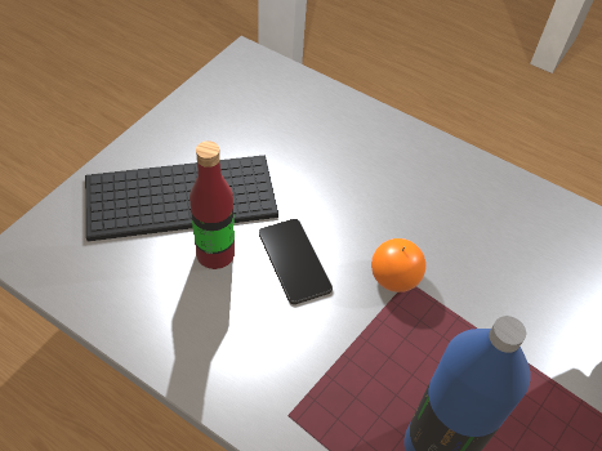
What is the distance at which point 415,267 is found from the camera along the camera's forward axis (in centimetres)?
97.1

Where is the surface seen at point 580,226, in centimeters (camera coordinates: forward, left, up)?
(111.8, -45.8, -0.1)

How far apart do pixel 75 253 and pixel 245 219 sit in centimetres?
26.6

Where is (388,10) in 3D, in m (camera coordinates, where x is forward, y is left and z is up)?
(2.655, -0.344, 0.844)

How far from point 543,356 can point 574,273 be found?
0.536 ft

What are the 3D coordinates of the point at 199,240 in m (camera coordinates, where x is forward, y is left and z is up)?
(0.979, 0.148, -0.021)

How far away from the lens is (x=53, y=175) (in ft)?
6.73

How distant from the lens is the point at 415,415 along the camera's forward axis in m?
0.82

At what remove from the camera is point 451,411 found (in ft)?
2.33

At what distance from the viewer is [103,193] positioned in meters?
1.08

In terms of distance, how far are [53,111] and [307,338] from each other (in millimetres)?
1595

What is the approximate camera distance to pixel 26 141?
6.994ft

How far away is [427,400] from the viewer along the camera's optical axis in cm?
76.3

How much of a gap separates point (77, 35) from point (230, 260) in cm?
176.7

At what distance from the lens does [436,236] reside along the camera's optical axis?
108.8 centimetres

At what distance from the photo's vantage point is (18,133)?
2.15 m
